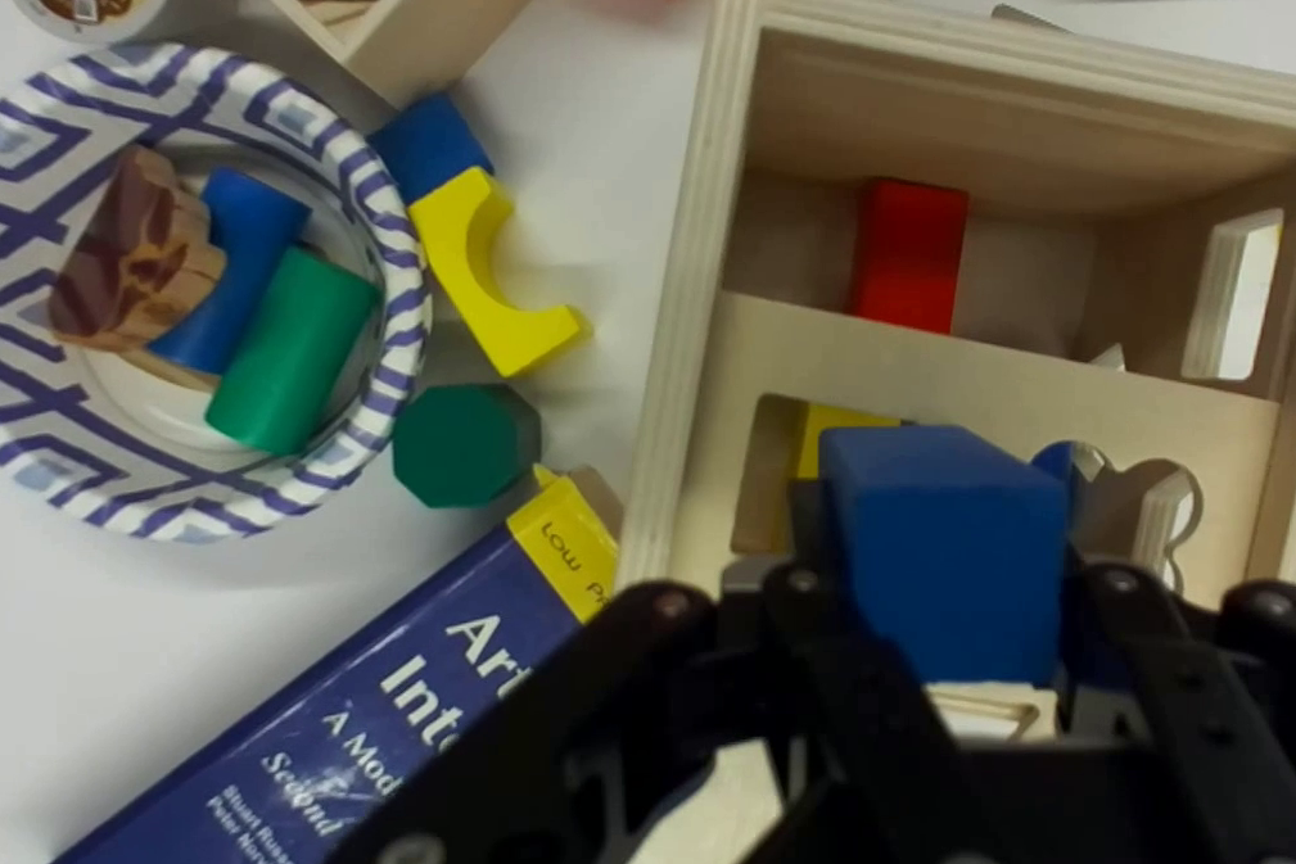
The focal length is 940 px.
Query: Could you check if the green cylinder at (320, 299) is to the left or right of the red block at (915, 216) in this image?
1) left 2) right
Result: 1
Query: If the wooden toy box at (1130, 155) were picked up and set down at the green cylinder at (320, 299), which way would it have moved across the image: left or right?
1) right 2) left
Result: 2
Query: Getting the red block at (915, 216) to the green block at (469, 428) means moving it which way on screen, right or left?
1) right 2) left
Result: 2
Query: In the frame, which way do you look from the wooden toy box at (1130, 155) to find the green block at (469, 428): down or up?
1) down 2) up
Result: 1
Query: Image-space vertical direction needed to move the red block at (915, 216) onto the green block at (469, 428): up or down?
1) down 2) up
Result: 1
